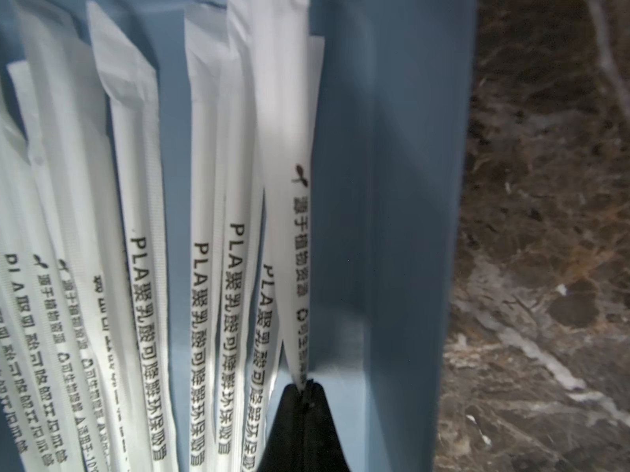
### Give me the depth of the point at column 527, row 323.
10.2 centimeters

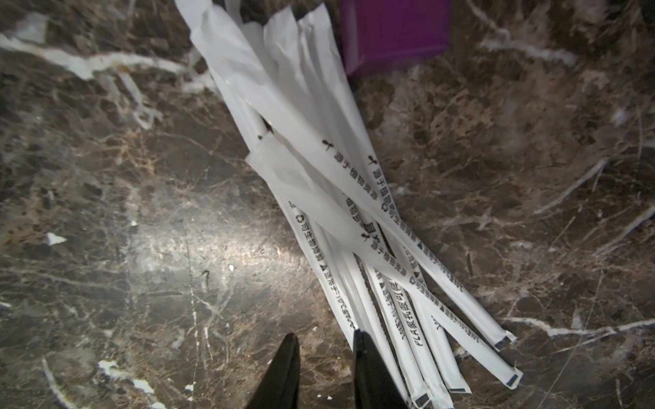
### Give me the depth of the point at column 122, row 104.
9.6 centimeters

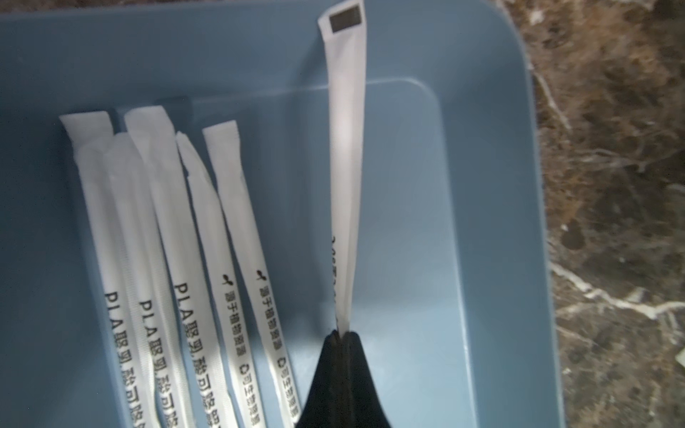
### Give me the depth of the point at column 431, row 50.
10.2 centimeters

